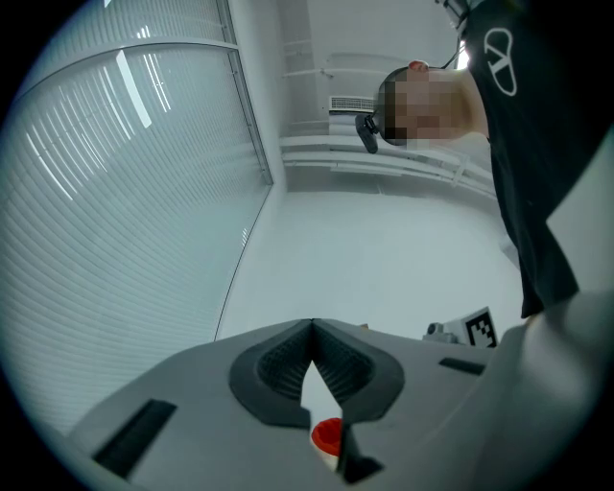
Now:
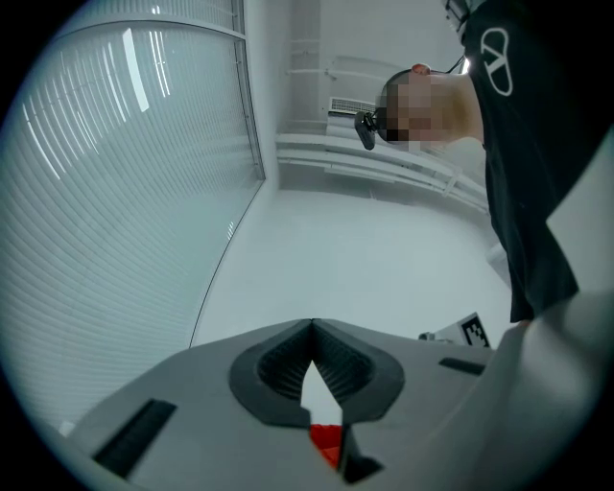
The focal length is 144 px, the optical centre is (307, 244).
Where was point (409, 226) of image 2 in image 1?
[420, 220]
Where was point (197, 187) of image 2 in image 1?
[208, 198]
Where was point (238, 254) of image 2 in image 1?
[252, 259]
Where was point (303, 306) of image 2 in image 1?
[318, 306]
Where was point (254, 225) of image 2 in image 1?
[266, 229]
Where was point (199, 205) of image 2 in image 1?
[211, 215]
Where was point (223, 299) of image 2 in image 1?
[240, 303]
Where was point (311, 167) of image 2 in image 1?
[317, 167]
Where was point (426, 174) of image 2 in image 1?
[433, 164]
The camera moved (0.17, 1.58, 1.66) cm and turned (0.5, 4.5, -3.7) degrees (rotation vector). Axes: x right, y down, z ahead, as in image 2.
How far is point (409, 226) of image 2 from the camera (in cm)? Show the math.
In image 1: (420, 220)
Lens distortion: too large to triangulate
Depth ≈ 132.7 cm
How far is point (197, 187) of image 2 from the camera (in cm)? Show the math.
In image 1: (208, 198)
Lens distortion: too large to triangulate
Depth ≈ 52.7 cm
